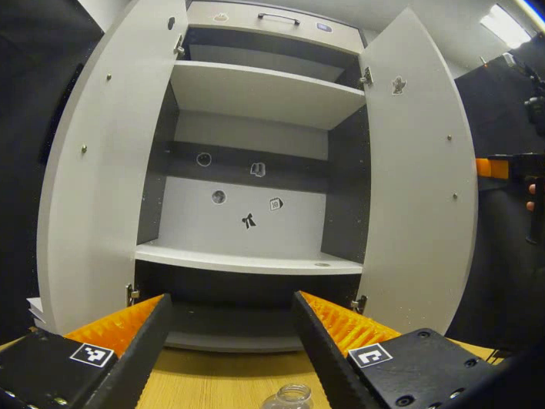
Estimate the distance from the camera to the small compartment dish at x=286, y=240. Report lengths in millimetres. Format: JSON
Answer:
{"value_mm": null}
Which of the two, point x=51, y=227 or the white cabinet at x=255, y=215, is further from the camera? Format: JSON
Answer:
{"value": "white cabinet at x=255, y=215"}
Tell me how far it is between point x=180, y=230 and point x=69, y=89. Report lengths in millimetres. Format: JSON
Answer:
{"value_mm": 756}
